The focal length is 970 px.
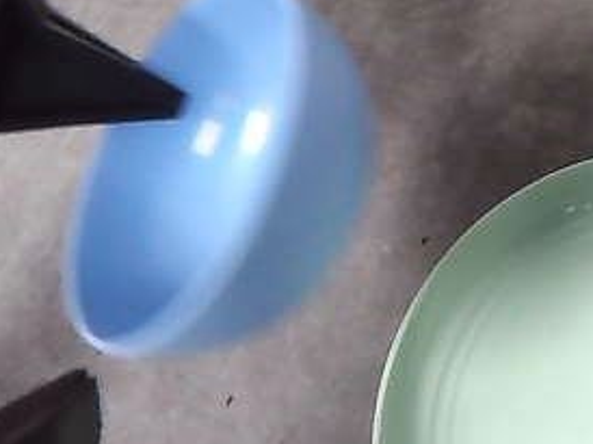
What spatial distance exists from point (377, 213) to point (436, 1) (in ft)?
0.409

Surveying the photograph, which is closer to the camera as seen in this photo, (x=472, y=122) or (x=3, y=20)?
(x=3, y=20)

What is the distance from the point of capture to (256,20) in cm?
38.8

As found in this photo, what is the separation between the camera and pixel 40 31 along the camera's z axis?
367 millimetres

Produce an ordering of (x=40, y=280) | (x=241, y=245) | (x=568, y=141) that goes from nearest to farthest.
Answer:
(x=241, y=245) < (x=568, y=141) < (x=40, y=280)

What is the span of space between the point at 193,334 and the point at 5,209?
389mm

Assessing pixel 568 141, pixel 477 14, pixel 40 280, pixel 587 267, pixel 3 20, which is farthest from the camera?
pixel 40 280

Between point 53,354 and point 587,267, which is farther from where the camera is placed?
point 53,354

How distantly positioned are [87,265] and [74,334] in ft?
0.581

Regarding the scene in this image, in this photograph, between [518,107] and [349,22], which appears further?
[349,22]

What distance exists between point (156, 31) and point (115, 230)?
0.891ft

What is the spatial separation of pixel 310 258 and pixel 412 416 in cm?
10.4

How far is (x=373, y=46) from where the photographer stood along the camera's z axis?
52.4 cm

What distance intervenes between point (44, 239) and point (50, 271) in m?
0.028

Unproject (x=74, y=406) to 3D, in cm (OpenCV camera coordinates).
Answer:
(-2.6, 2.2, 12.3)

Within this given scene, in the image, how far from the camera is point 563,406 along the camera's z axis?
36.4 cm

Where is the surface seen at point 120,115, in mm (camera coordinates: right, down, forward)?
(-68, -42, 395)

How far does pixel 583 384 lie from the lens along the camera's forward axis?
362 millimetres

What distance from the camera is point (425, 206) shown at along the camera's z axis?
452 millimetres

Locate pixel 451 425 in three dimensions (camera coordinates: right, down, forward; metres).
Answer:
(0.061, 0.081, 0.388)

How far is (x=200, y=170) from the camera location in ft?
1.412

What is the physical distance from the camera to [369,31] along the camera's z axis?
0.531m

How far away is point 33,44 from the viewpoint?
36.7 cm
